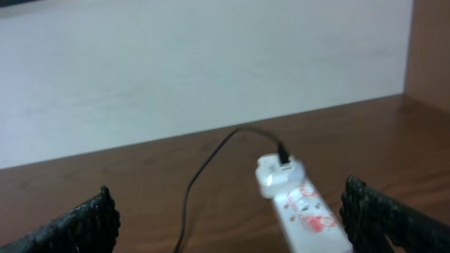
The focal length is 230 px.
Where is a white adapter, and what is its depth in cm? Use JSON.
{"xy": [314, 232], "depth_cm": 27.6}
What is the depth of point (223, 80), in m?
0.582
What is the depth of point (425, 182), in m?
0.350
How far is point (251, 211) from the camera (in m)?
0.354
